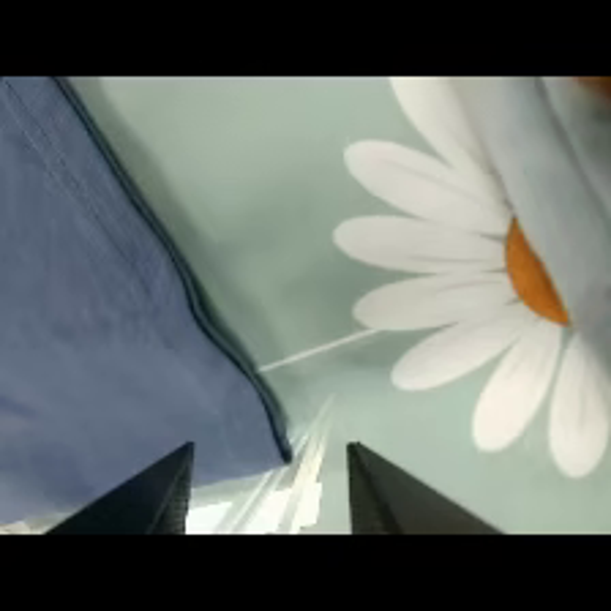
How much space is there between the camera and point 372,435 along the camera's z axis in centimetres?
20.6

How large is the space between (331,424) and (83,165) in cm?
11.8

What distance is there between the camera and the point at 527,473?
0.189 m

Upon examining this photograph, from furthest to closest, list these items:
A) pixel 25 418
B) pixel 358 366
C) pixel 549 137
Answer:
pixel 25 418
pixel 358 366
pixel 549 137

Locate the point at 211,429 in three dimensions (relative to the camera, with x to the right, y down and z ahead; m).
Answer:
(-0.020, 0.034, 0.235)

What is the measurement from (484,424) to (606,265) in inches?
2.33

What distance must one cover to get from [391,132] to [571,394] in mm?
86

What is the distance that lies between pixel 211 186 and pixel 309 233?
33 millimetres

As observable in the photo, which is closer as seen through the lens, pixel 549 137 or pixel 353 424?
pixel 549 137

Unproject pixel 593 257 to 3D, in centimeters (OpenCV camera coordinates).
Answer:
(7.9, -2.0, 15.0)

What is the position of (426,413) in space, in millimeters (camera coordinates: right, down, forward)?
(50, 23, 194)

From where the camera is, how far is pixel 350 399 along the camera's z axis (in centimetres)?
20.3

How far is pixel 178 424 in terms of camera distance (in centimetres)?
24.1

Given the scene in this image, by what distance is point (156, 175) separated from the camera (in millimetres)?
192

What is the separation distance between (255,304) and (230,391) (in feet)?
0.124

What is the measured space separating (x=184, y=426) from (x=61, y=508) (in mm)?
105

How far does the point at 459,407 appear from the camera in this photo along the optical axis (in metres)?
0.188

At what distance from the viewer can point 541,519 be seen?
19.5cm

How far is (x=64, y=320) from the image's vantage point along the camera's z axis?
0.784ft

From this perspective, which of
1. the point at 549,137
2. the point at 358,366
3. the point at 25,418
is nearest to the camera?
the point at 549,137

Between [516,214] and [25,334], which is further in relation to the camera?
[25,334]

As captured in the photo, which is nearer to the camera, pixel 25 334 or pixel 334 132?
pixel 334 132

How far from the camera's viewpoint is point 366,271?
0.179 meters
